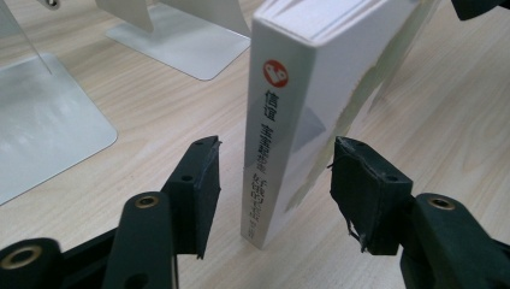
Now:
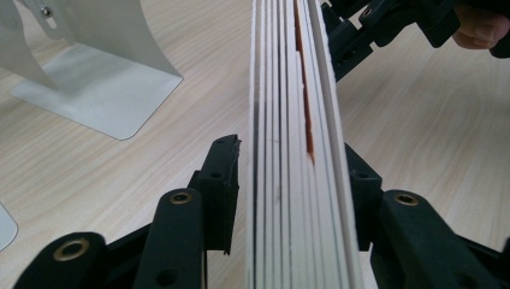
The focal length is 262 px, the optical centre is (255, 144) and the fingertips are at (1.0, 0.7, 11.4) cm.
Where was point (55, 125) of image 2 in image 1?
[144, 63]
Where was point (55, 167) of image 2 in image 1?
[146, 94]
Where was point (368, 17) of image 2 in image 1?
out of view
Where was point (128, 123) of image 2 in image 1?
[207, 68]
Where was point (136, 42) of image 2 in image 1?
[219, 6]
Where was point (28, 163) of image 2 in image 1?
[123, 87]
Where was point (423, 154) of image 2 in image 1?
[481, 127]
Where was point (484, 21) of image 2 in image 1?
out of view
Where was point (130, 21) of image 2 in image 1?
out of view
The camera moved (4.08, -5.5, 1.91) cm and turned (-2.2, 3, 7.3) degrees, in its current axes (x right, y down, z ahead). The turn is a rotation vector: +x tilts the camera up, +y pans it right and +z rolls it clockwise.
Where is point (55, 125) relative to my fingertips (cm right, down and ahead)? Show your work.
Same point in image 1: (144, 63)
Lens distortion: small
Without the rotation = (144, 63) rotated by (2.2, -3, -7.3) degrees = (116, 66)
Shift in x = 116 - 55 = 61 px
Pixels from centre = 116 - 255 = -139 px
Depth = (focal length * move right - pixels from centre * move ahead) / shift = (262 * 4.08 - (-139) * 1.91) / 61 = (1068.96 - (-265.49)) / 61 = 1334.45 / 61 = 21.9 cm
Right of the camera = (x - centre x) * depth / focal length = (55 - 255) * 21.9 / 262 = -16.7 cm
Down from the camera = (y - centre y) * depth / focal length = (125 - 144) * 21.9 / 262 = -1.6 cm
From the fingertips = (right, down, depth) - fingertips = (-16.7, -1.6, 21.9) - (1.0, 0.7, 11.4) = (-17.7, -2.3, 10.5) cm
Between the fingers? no
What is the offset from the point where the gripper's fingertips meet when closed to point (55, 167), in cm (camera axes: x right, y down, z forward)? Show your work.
Same point in image 1: (146, 94)
Lens distortion: small
Without the rotation = (146, 94) rotated by (2.2, -3, -7.3) degrees = (122, 98)
Shift in y = 98 - 167 = -69 px
Pixels from centre = 98 - 144 = -46 px
Depth = (focal length * move down - pixels from centre * move ahead) / shift = (262 * (-5.5) - (-46) * 1.91) / (-69) = (-1441 - (-87.86)) / (-69) = -1353.14 / (-69) = 19.6 cm
Right of the camera: about -15.1 cm
Down from the camera: about 1.8 cm
From the fingertips = (right, down, depth) - fingertips = (-15.1, 1.8, 19.6) - (1.0, 0.7, 11.4) = (-16.1, 1.1, 8.2) cm
Between the fingers? no
